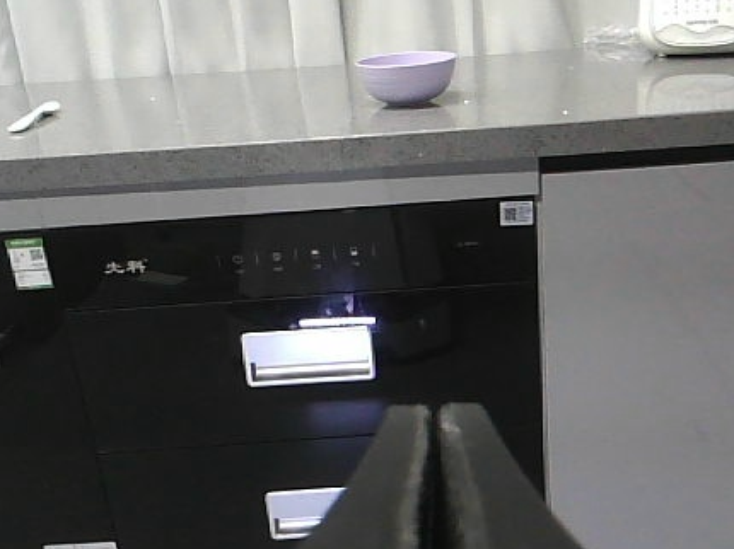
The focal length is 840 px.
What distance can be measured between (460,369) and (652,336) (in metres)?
0.246

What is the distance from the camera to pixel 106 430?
1.158 m

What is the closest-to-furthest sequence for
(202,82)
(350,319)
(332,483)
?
(350,319) < (332,483) < (202,82)

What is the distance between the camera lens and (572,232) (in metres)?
1.000

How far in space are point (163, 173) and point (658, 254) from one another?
589mm

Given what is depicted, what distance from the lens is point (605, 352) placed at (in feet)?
3.465

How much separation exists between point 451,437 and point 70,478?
118.4 centimetres

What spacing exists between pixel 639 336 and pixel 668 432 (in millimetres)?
148

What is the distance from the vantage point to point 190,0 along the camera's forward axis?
156.2 centimetres

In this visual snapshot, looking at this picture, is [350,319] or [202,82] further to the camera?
[202,82]

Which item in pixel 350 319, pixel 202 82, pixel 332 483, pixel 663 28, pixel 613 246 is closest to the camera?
pixel 613 246

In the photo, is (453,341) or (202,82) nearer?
(453,341)

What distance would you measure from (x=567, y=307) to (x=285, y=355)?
361mm

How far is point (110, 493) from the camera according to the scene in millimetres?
1196

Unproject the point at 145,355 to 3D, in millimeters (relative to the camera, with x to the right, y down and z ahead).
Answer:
(-278, 103, 1112)

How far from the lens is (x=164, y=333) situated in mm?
1098

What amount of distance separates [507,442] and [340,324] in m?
0.276

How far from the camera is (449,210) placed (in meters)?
1.007

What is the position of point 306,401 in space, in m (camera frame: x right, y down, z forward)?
(-0.078, 0.166, 1.123)

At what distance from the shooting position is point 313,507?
1184mm

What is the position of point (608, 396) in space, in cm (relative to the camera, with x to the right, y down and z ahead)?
(31.1, 15.8, 108.1)

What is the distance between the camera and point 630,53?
54.28 inches

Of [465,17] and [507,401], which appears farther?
[465,17]
